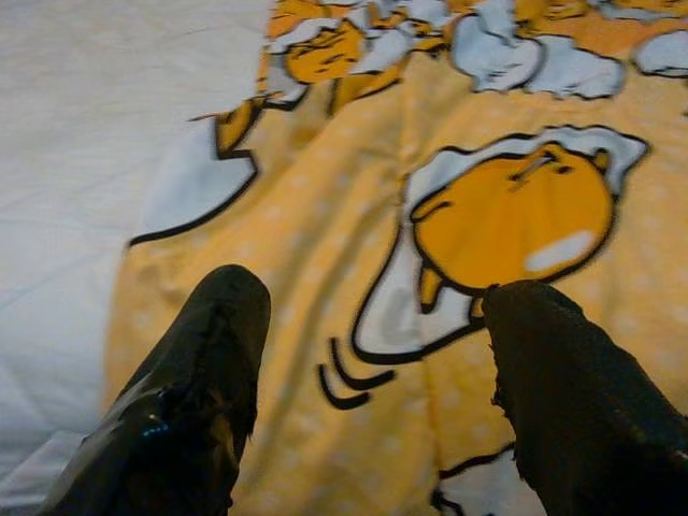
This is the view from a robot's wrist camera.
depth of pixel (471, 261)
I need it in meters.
approximately 0.266 meters
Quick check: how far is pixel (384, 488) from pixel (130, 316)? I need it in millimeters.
approximately 182 millimeters
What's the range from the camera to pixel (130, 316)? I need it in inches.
approximately 10.4 inches
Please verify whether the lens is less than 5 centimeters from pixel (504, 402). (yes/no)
no
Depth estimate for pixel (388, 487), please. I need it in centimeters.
approximately 25.7 centimeters
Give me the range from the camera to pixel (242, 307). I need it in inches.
approximately 3.3 inches
